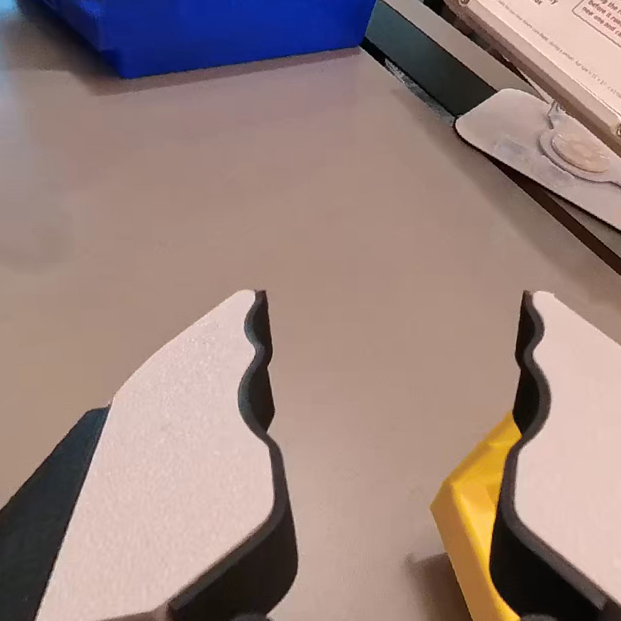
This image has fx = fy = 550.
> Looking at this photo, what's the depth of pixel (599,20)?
373 millimeters
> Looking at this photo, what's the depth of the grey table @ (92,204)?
362 millimeters
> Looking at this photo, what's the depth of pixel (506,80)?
621 millimeters
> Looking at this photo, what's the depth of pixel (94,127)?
415 millimeters
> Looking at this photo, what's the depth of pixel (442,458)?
277 millimeters
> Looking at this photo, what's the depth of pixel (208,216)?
373 millimeters
